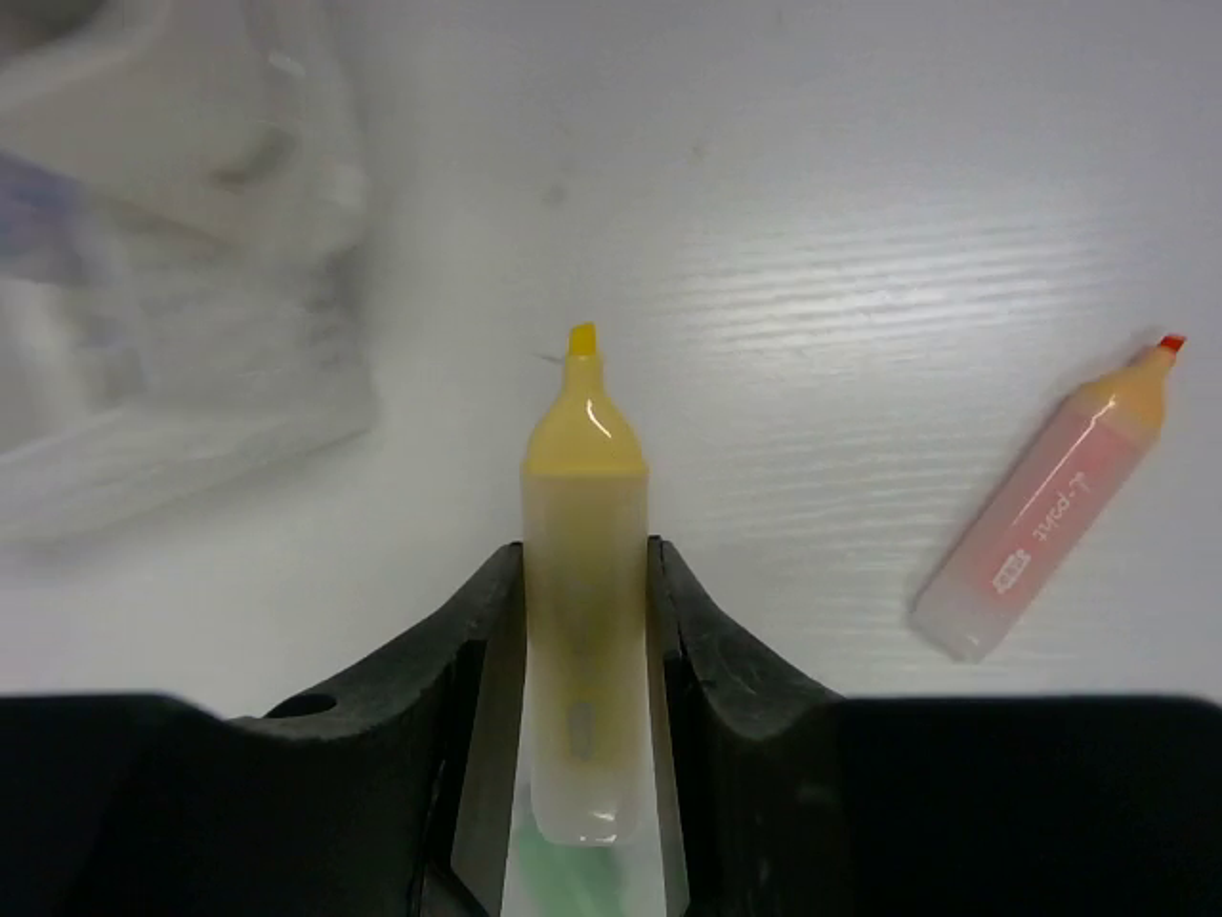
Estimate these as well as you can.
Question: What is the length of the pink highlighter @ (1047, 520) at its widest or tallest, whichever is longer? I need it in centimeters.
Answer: 10.9 cm

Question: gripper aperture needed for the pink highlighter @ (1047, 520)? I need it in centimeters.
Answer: 2.6 cm

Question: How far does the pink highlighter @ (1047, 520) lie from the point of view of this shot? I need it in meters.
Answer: 0.211 m

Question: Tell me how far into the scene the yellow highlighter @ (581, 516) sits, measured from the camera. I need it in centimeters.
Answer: 14.1 cm

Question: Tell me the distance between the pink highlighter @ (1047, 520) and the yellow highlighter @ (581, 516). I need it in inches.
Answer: 5.8 in

